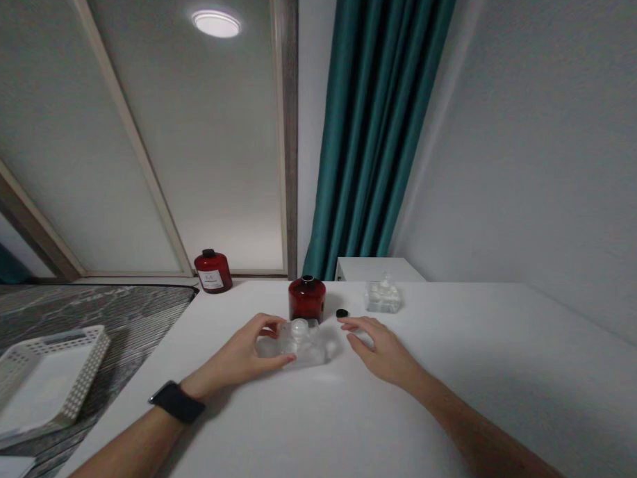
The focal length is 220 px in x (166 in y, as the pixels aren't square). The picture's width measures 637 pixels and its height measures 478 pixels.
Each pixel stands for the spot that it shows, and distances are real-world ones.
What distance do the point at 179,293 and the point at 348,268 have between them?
31.24 inches

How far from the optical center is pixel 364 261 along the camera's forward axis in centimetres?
122.8

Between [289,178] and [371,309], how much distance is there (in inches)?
39.61

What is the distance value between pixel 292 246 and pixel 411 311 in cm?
109.3

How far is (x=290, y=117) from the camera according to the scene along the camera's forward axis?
41.02 inches

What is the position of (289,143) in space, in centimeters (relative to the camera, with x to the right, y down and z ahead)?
(-14.8, -63.7, 111.2)

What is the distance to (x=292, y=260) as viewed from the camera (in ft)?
5.201

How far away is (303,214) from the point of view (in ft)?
4.238

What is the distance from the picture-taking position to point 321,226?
1246 mm

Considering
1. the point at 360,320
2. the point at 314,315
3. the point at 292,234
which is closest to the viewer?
the point at 360,320

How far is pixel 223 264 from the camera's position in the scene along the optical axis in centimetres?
52.2

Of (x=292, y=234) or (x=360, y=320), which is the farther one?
(x=292, y=234)

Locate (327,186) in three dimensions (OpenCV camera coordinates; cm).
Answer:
(4.3, -35.0, 111.3)

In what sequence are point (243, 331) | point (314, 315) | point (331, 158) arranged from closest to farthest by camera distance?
point (243, 331) < point (314, 315) < point (331, 158)

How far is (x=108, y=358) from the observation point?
54.3cm

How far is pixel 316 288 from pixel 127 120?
1415 mm

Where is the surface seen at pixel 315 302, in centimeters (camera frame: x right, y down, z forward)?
(-0.6, 16.5, 42.3)

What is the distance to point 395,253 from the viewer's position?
1.558 metres

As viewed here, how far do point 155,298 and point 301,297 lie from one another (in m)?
0.690

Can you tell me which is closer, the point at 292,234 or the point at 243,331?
the point at 243,331

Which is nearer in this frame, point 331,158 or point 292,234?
point 331,158

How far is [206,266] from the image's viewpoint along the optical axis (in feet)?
1.644

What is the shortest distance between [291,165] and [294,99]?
35.0 centimetres
